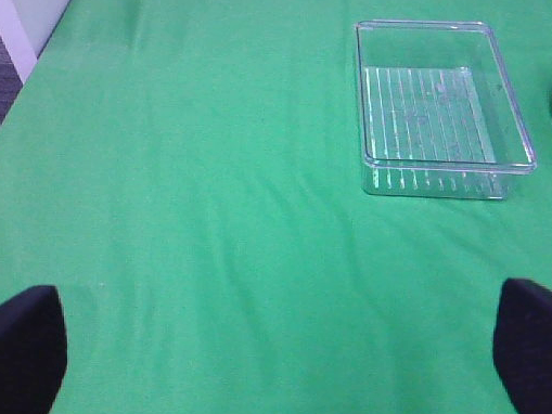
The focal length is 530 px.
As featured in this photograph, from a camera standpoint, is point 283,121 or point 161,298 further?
point 283,121

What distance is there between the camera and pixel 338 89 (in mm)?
540

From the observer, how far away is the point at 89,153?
486mm

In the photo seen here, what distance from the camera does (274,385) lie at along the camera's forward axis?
1.187 ft

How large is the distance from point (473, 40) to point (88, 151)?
1.280ft

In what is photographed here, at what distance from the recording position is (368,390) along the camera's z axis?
0.360 m

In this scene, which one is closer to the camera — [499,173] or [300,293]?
[300,293]

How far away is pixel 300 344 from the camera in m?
0.378

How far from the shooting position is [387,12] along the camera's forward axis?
0.623 metres

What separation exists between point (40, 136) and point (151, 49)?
6.14 inches

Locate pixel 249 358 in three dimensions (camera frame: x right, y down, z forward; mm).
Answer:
(-18, 103, 373)

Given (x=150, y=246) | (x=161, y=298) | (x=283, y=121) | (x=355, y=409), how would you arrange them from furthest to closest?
(x=283, y=121) > (x=150, y=246) > (x=161, y=298) > (x=355, y=409)

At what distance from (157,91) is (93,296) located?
228 mm

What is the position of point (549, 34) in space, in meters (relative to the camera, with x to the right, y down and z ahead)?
(0.308, -0.195, 0.598)

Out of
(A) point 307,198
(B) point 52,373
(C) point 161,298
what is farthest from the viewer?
(A) point 307,198

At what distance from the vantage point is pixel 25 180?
46.6 centimetres

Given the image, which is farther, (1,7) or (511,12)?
(511,12)

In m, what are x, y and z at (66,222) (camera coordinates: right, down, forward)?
(-0.170, 0.012, 0.440)

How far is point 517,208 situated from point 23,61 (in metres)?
0.516

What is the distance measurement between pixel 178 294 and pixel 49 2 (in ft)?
1.288

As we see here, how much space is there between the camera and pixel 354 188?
46.2 cm

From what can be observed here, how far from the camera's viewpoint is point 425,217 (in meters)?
0.444

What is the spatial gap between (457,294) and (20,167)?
0.380 metres
